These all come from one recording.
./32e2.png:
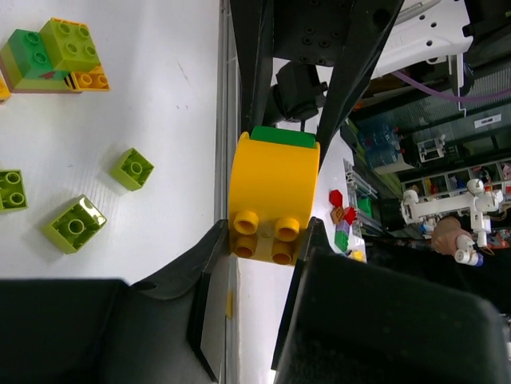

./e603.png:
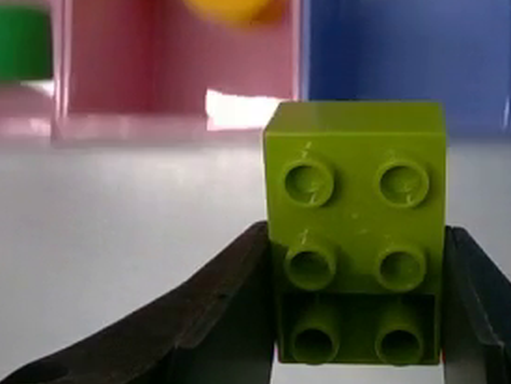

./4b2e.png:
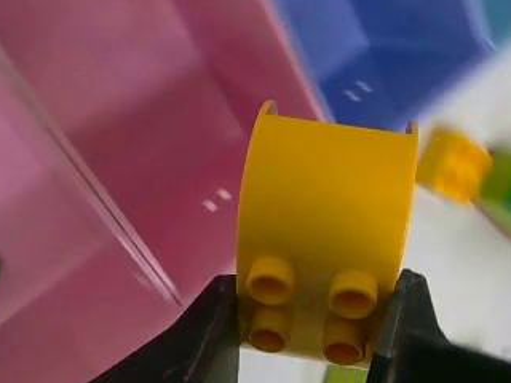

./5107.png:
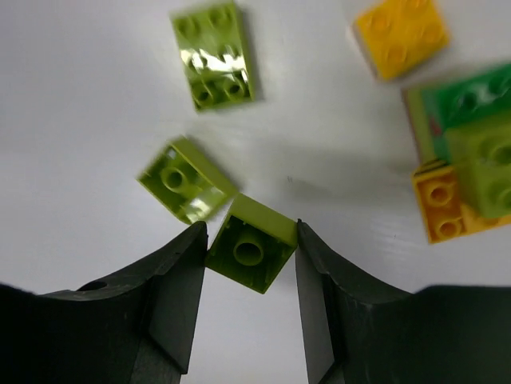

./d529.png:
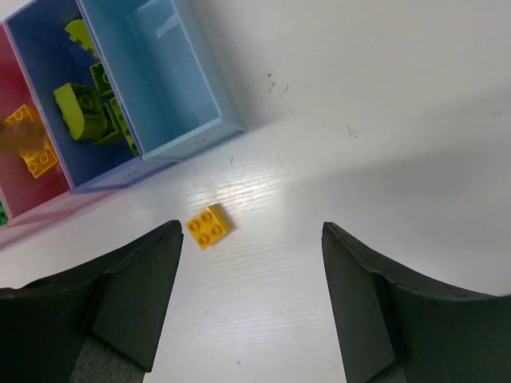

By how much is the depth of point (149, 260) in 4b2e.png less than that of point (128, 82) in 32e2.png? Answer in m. 0.185
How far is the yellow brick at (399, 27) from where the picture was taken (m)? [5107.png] 0.136
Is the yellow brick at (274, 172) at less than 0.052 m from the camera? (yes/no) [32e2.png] no
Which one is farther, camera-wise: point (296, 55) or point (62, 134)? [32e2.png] point (62, 134)
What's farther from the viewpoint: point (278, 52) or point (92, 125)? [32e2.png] point (92, 125)
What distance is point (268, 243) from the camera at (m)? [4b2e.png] 0.124
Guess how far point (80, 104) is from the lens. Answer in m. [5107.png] 0.187
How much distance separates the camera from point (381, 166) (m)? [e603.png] 0.121
